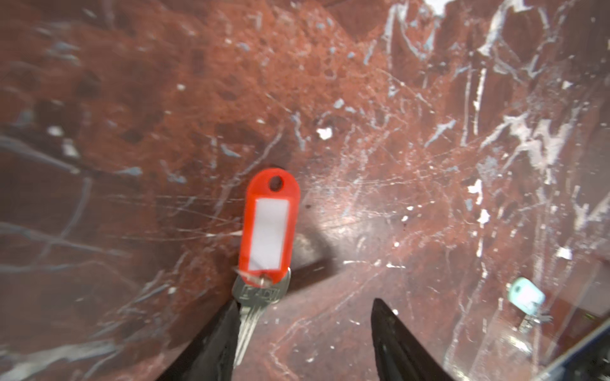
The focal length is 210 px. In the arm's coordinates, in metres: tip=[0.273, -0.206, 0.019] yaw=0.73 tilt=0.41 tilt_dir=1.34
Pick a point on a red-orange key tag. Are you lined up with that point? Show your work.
Red-orange key tag: at (274, 191)
Where the gripper would land: (293, 294)
Gap right in the image ≈ -0.009 m
Gap up in the image ≈ 0.051 m
Image right, in the arm's axes = (cos(yaw), sin(yaw)) = (cos(0.73), sin(0.73)) = (0.745, 0.667)
Image up, in the arm's axes = (-sin(yaw), cos(yaw)) = (-0.667, 0.745)
Move = gap right × image right + gap up × image up = -0.009 × (0.745, 0.667) + 0.051 × (-0.667, 0.745) = (-0.041, 0.032) m
Goal = tip + move = (0.273, -0.206) + (-0.041, 0.032) = (0.232, -0.174) m
Distance to move = √((-0.041)² + 0.032²) = 0.052 m
Lined up (within 0.02 m)? 0.052 ≥ 0.02, so no
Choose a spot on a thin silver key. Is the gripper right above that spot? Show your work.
Thin silver key: at (255, 298)
Where the gripper would land: (293, 294)
Gap right in the image ≈ -0.019 m
Gap up in the image ≈ 0.006 m
Image right, in the arm's axes = (cos(yaw), sin(yaw)) = (cos(0.73), sin(0.73)) = (0.745, 0.667)
Image up, in the arm's axes = (-sin(yaw), cos(yaw)) = (-0.667, 0.745)
Move = gap right × image right + gap up × image up = -0.019 × (0.745, 0.667) + 0.006 × (-0.667, 0.745) = (-0.018, -0.008) m
Goal = tip + move = (0.273, -0.206) + (-0.018, -0.008) = (0.255, -0.214) m
Distance to move = √((-0.018)² + (-0.008)²) = 0.01970 m
Lined up (within 0.02 m)? 0.01970 < 0.02, so yes
